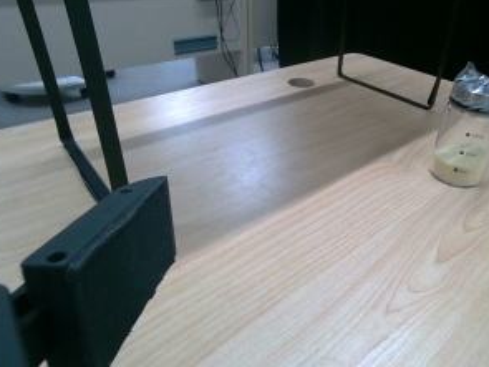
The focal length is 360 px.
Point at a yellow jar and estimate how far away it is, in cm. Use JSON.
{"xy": [471, 125], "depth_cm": 43.1}
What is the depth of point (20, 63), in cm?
135.1
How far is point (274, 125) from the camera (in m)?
0.59
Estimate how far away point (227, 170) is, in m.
0.47
